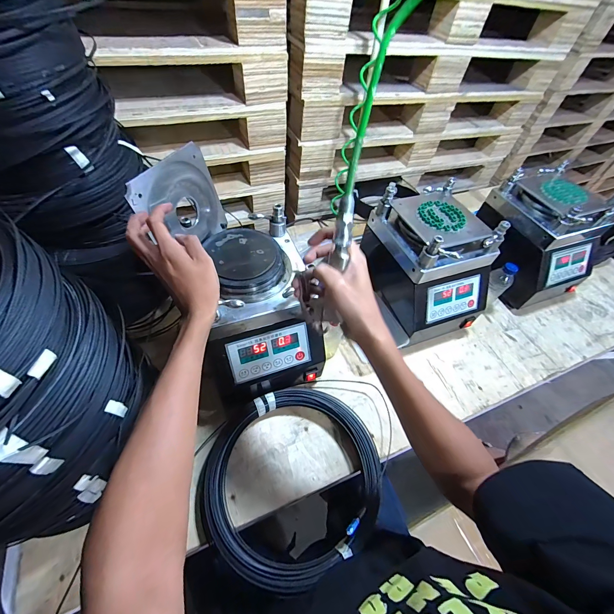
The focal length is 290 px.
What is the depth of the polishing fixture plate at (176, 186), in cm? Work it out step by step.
Endpoints: (157, 162), (203, 242)
Real size ≈ 15.6 cm
Size in the image = √((203 - 157)² + (242 - 162)²) = 92 px
Distance from the camera = focal length × real size / size in the image = 290 × 15.6 / 92 = 49.2 cm
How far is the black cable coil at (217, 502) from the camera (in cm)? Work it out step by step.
Endpoints: (289, 388), (289, 595)
Real size ≈ 38.0 cm
Size in the image = 595 - 388 = 207 px
Distance from the camera = focal length × real size / size in the image = 290 × 38.0 / 207 = 53.2 cm
